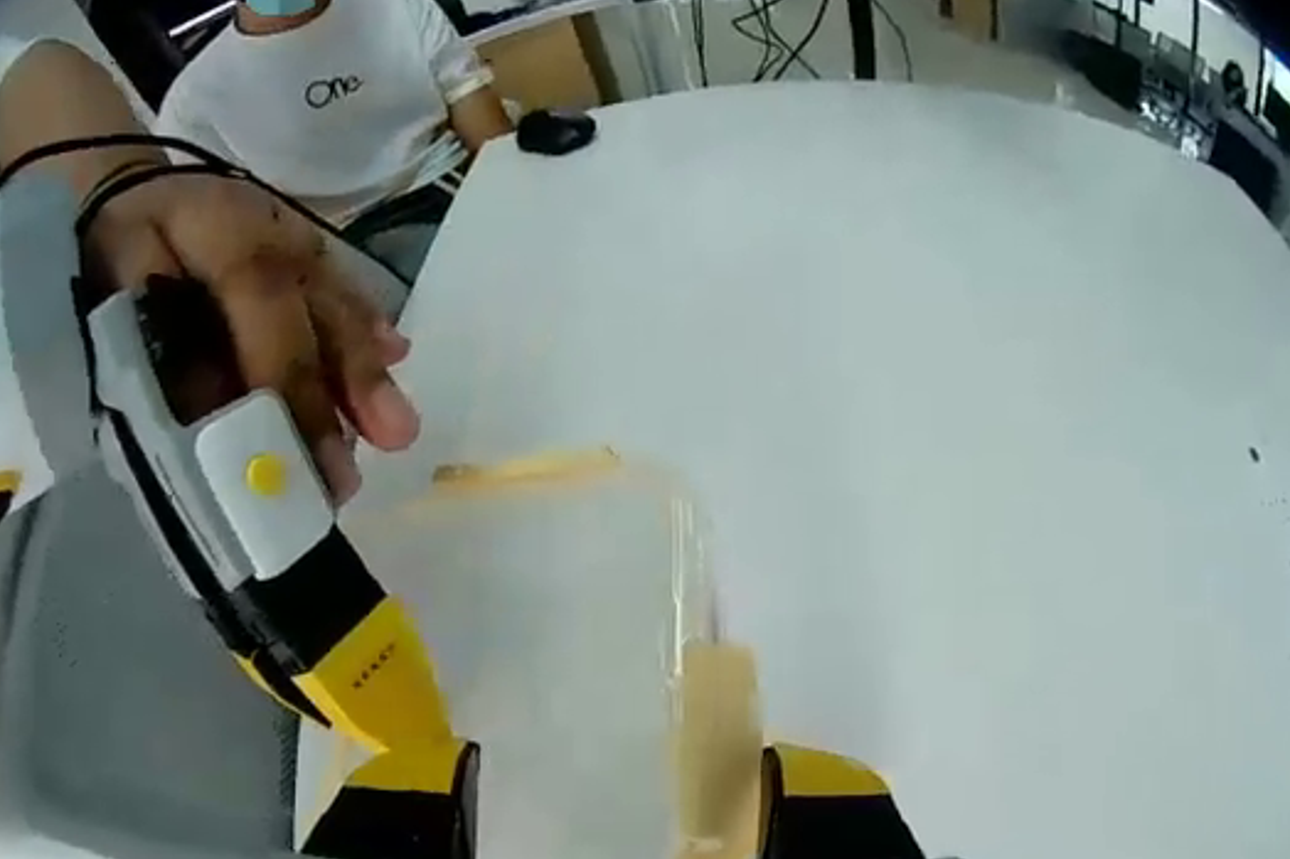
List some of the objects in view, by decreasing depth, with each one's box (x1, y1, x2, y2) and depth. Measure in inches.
1. wooden cabinet: [478, 20, 603, 111], 46.8 in
2. black computer mouse: [517, 111, 598, 155], 16.1 in
3. beige plastic strip: [433, 448, 623, 490], 9.5 in

